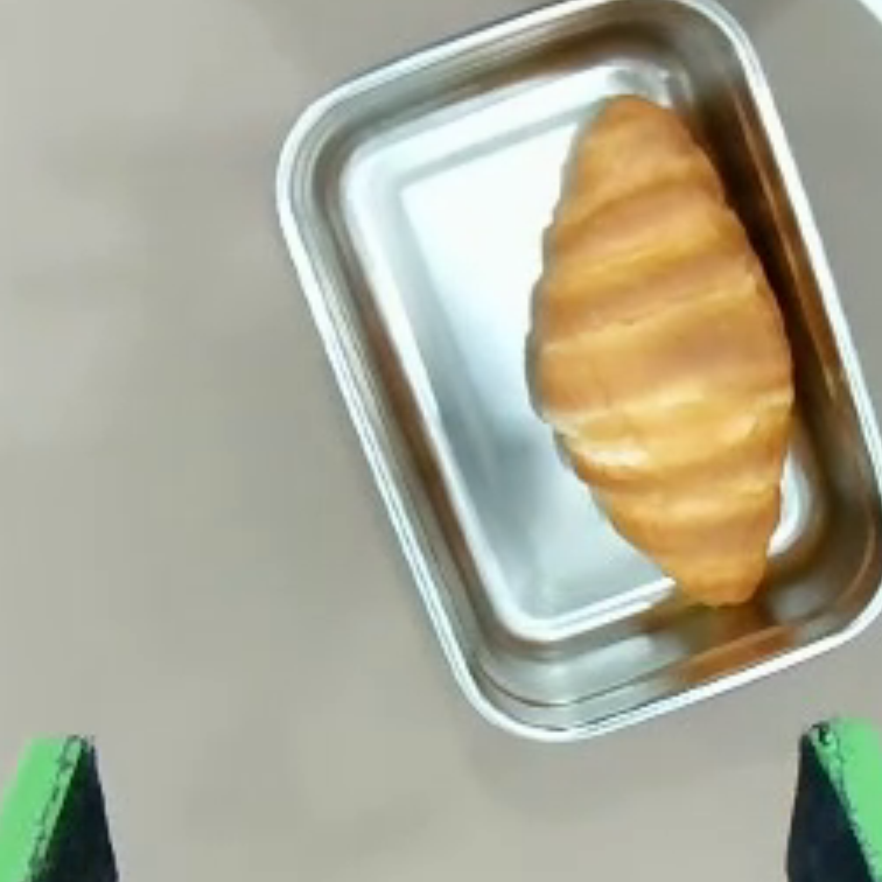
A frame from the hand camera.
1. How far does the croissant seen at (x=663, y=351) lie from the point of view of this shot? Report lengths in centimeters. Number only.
32.7
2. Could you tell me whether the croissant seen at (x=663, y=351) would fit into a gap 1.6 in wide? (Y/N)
N.
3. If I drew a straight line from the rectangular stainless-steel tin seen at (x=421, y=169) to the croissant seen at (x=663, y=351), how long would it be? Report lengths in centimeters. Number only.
9.1
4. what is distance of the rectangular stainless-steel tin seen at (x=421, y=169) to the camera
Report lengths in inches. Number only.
14.3
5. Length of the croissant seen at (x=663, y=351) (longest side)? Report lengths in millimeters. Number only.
127
